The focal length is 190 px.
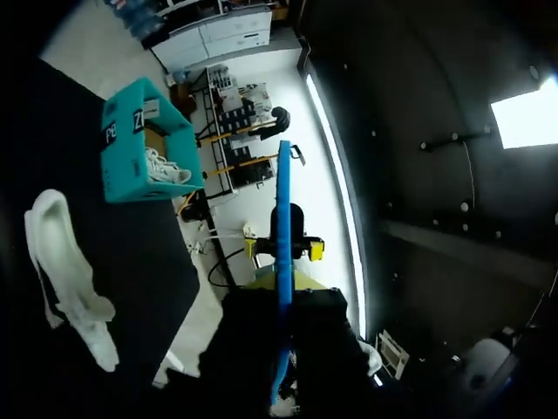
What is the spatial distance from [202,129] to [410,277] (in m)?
4.84

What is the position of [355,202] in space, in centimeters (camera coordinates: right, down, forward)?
(128.5, -4.2, 310.8)

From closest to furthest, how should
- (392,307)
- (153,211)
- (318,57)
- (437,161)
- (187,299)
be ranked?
1. (153,211)
2. (187,299)
3. (437,161)
4. (318,57)
5. (392,307)

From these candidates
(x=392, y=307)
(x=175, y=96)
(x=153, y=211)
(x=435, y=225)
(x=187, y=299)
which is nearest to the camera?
(x=153, y=211)

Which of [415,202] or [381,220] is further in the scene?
[381,220]

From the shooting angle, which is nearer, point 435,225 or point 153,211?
point 153,211

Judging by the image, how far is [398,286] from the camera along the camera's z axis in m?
3.14

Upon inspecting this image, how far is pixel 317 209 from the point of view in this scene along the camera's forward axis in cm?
333.1

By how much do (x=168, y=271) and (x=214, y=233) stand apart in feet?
9.30

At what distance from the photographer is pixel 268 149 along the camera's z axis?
119.56 inches

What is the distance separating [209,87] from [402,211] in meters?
4.02

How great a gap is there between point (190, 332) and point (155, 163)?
6.023 ft

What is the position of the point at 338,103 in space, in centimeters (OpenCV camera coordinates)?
(105.0, -192.7, 298.9)

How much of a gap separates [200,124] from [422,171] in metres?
3.88

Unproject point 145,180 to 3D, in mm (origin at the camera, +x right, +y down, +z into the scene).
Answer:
(-274, -50, 287)

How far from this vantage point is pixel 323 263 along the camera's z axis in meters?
3.44

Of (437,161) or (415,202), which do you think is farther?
(415,202)

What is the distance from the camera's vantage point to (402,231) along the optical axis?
2.65 meters

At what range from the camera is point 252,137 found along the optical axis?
9.247ft

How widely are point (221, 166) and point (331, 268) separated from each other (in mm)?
2862

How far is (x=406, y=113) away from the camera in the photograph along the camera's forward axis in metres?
2.08

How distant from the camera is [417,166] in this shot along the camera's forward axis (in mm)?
2235

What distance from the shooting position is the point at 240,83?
9.986 feet
